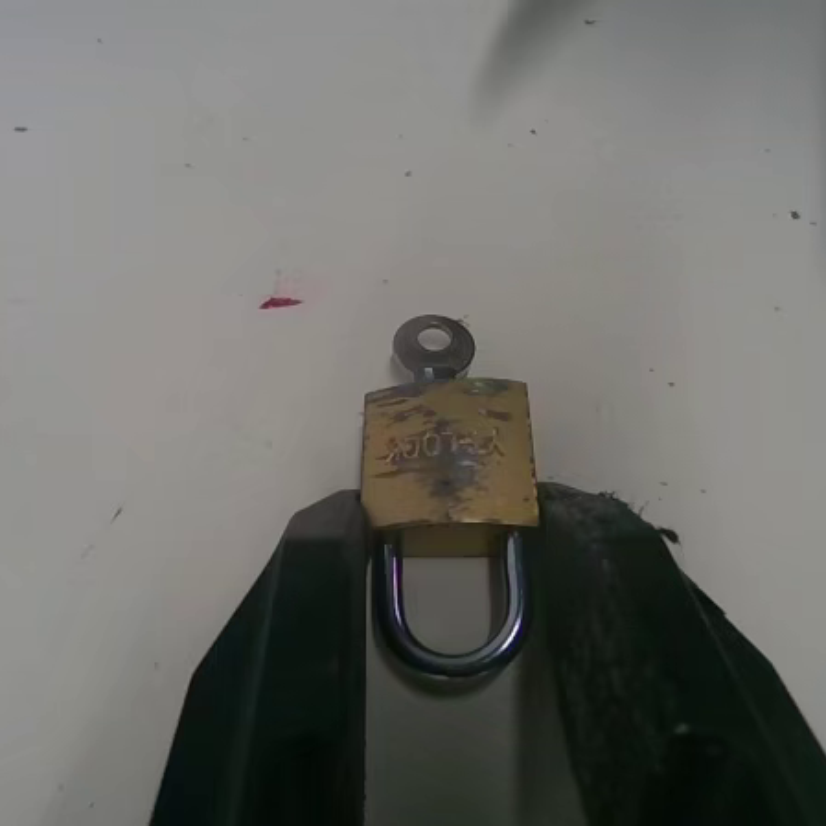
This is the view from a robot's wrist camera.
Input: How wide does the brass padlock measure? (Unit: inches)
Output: 0.9 in.
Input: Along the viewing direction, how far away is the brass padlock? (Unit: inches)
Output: 3.7 in.
